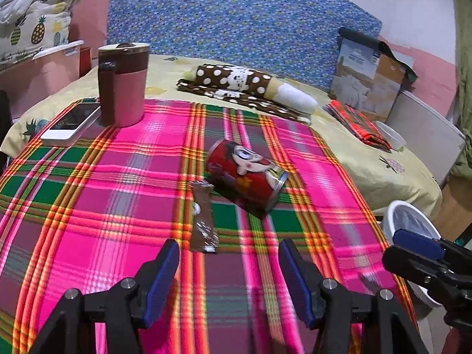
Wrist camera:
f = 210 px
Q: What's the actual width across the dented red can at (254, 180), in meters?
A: Just about 0.060 meters.
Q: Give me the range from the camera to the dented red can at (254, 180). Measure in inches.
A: The depth is 8.0 inches.
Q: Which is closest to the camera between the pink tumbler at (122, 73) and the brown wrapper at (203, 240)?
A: It's the brown wrapper.
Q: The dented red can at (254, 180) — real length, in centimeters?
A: Around 8.5 centimeters, longest side.
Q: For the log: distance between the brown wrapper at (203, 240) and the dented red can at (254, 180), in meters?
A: Roughly 0.076 meters.
